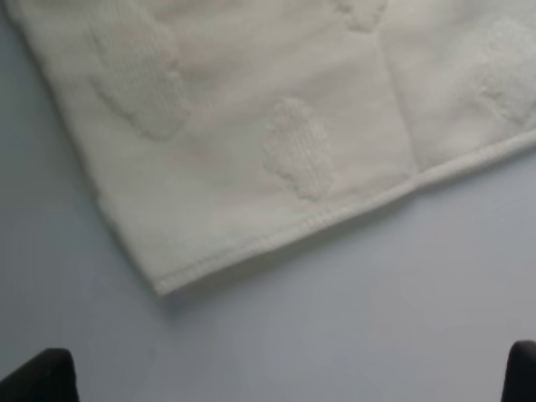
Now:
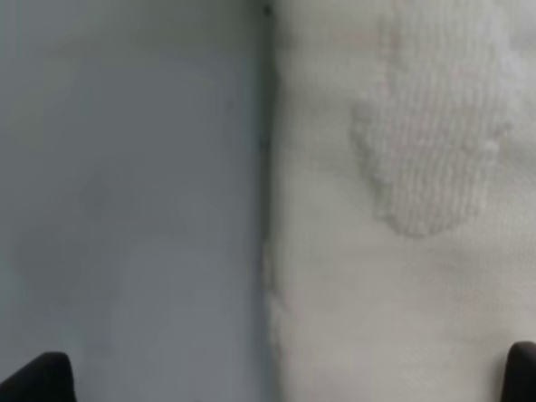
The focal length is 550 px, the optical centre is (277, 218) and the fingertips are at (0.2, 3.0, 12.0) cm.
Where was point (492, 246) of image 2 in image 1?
[208, 128]
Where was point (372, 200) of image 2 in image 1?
[130, 126]
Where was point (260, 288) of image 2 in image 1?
[93, 202]
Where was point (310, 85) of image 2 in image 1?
[63, 77]
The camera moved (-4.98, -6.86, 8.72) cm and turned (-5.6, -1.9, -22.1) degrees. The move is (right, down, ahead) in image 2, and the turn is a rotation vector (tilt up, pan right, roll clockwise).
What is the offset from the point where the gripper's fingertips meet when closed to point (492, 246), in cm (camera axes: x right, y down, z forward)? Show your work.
Match in image 1: (208, 128)
Lens distortion: small
Corrected for the turn = (208, 128) rotated by (5.6, 1.9, 22.1) degrees = (275, 57)
Disparity in x = 275 - 492 = -217 px
Pixels from centre = 275 - 277 = -2 px
Depth = (focal length * move right - pixels from centre * move ahead) / disparity = (550 * (-4.98) - (-2) * 8.72) / (-217) = (-2739 - (-17.44)) / (-217) = -2721.56 / (-217) = 12.5 cm
Right of the camera = (x - centre x) * depth / focal length = (492 - 277) * 12.5 / 550 = 4.9 cm
Down from the camera = (y - centre y) * depth / focal length = (246 - 218) * 12.5 / 550 = 0.6 cm
From the fingertips = (right, down, depth) - fingertips = (4.9, 0.6, 12.5) - (0.2, 3.0, 12.0) = (4.7, -2.4, 0.5) cm
Between the fingers? no
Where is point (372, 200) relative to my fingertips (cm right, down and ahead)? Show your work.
Match in image 1: (130, 126)
Lens distortion: small
Corrected for the turn = (130, 126) rotated by (5.6, 1.9, 22.1) degrees = (202, 25)
Disparity in y = 25 - 200 = -175 px
Pixels from centre = 25 - 218 = -193 px
Depth = (focal length * move down - pixels from centre * move ahead) / disparity = (550 * (-6.86) - (-193) * 8.72) / (-175) = (-3773 - (-1682.96)) / (-175) = -2090.04 / (-175) = 11.9 cm
Right of the camera = (x - centre x) * depth / focal length = (372 - 277) * 11.9 / 550 = 2.1 cm
Down from the camera = (y - centre y) * depth / focal length = (200 - 218) * 11.9 / 550 = -0.4 cm
From the fingertips = (right, down, depth) - fingertips = (2.1, -0.4, 11.9) - (0.2, 3.0, 12.0) = (1.9, -3.4, -0.1) cm
Between the fingers? no
